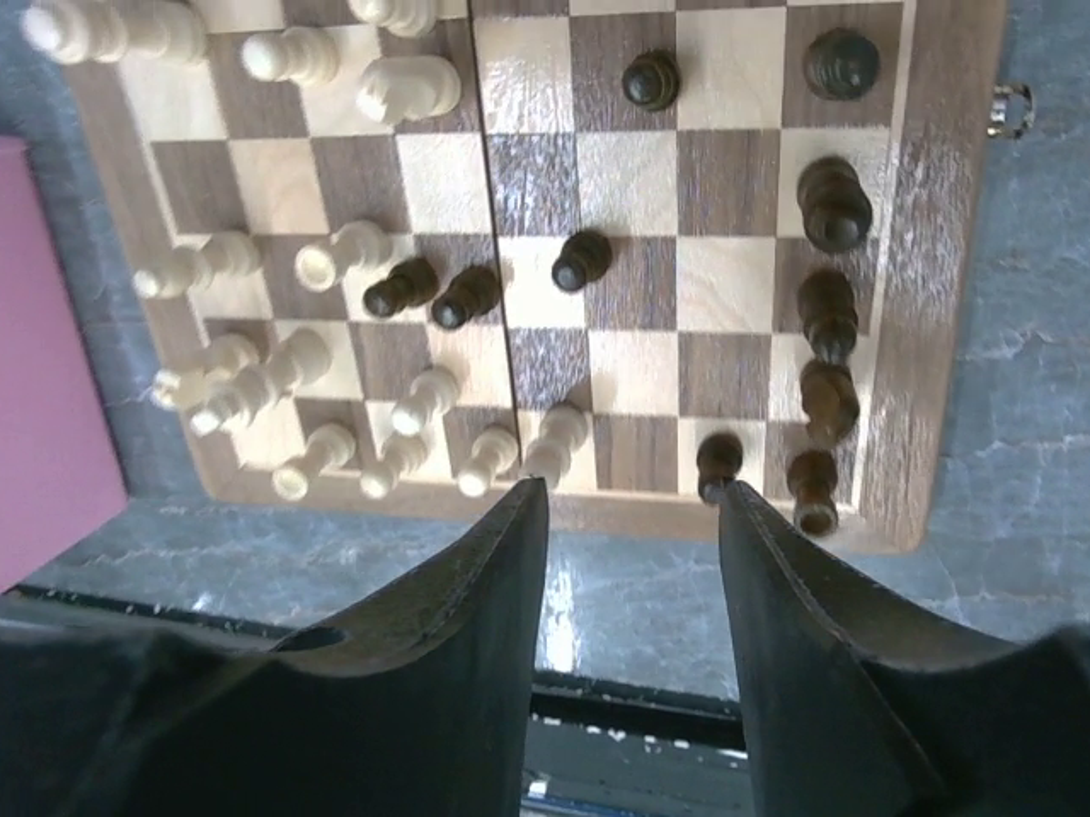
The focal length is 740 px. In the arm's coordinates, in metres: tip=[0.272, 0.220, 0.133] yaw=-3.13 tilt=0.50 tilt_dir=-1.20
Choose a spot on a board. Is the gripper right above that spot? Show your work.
Board: at (673, 349)
Spot straight below the gripper: (691, 341)
Gap right in the picture: about -0.006 m
Gap up in the picture: about -0.003 m
Picture right, in the arm's axes = (cos(yaw), sin(yaw)) = (cos(-3.13), sin(-3.13)) = (-1.000, -0.012)
Picture up, in the arm's axes = (-sin(yaw), cos(yaw)) = (0.012, -1.000)
Move = gap right * picture right + gap up * picture up = -0.006 * (-1.000, -0.012) + (-0.003) * (0.012, -1.000) = (0.006, 0.003) m
New position = tip + move = (0.272, 0.220) + (0.006, 0.003) = (0.278, 0.223) m
Distance to move = sqrt(0.006^2 + 0.003^2) = 0.007 m
Lined up (within 0.02 m)? 0.007 < 0.02, so yes
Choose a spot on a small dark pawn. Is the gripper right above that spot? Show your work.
Small dark pawn: at (588, 256)
Spot straight below the gripper: (691, 341)
Gap right in the picture: about -0.029 m
Gap up in the picture: about 0.030 m
Picture right, in the arm's axes = (cos(yaw), sin(yaw)) = (cos(-3.13), sin(-3.13)) = (-1.000, -0.012)
Picture up, in the arm's axes = (-sin(yaw), cos(yaw)) = (0.012, -1.000)
Move = gap right * picture right + gap up * picture up = -0.029 * (-1.000, -0.012) + 0.030 * (0.012, -1.000) = (0.029, -0.030) m
New position = tip + move = (0.272, 0.220) + (0.029, -0.030) = (0.301, 0.190) m
Distance to move = sqrt(0.029^2 + (-0.030)^2) = 0.042 m
Lined up (within 0.02 m)? 0.042 >= 0.02, so no
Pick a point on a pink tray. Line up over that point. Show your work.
Pink tray: at (21, 467)
Spot straight below the gripper: (691, 341)
Gap right in the picture: about -0.265 m
Gap up in the picture: about -0.060 m
Picture right, in the arm's axes = (cos(yaw), sin(yaw)) = (cos(-3.13), sin(-3.13)) = (-1.000, -0.012)
Picture up, in the arm's axes = (-sin(yaw), cos(yaw)) = (0.012, -1.000)
Move = gap right * picture right + gap up * picture up = -0.265 * (-1.000, -0.012) + (-0.060) * (0.012, -1.000) = (0.264, 0.063) m
New position = tip + move = (0.272, 0.220) + (0.264, 0.063) = (0.536, 0.283) m
Distance to move = sqrt(0.264^2 + 0.063^2) = 0.271 m
Lined up to begin with (within 0.02 m)? 0.271 >= 0.02, so no
